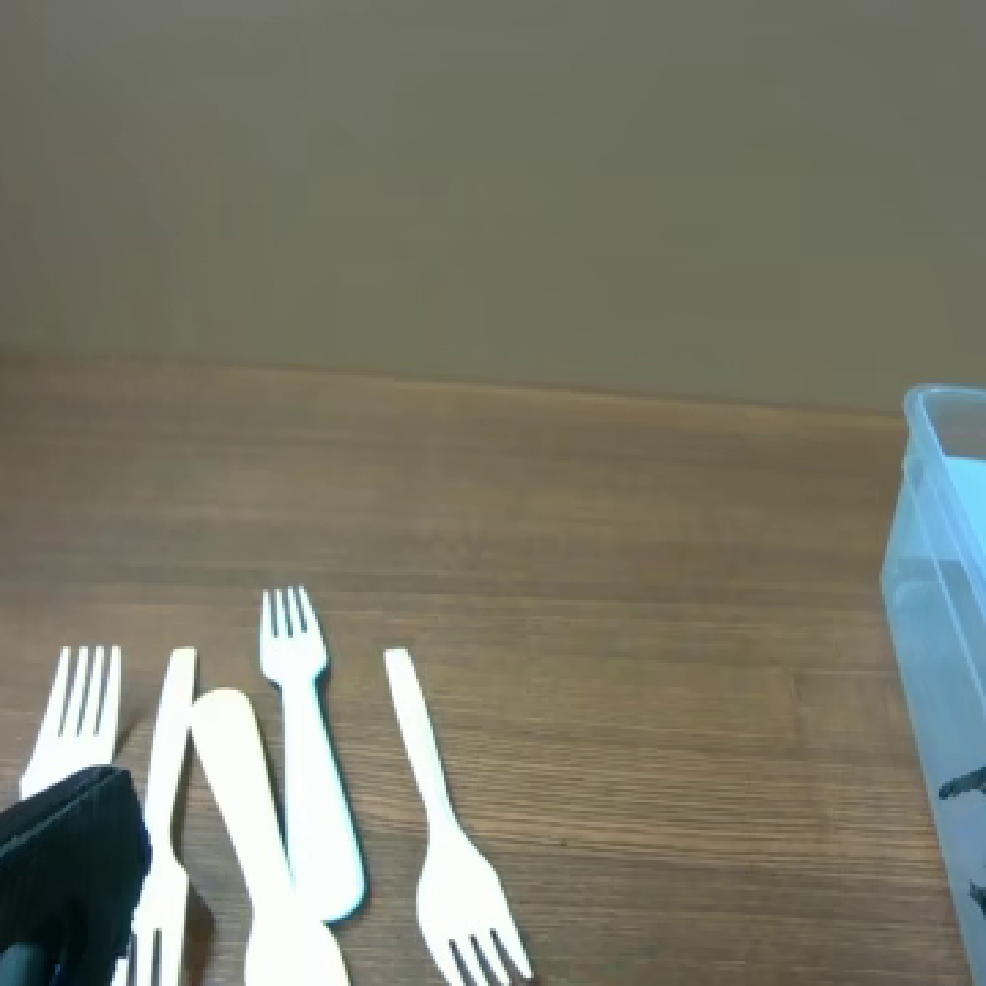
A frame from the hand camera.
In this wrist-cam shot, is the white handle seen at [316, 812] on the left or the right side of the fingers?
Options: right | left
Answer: left
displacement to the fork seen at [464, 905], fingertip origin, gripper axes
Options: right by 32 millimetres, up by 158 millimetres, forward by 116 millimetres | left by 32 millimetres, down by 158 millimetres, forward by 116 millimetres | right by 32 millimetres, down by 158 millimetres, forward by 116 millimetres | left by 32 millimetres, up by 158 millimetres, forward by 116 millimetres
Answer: left by 32 millimetres, down by 158 millimetres, forward by 116 millimetres
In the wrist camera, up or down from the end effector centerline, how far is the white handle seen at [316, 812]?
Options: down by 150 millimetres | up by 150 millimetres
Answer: down by 150 millimetres
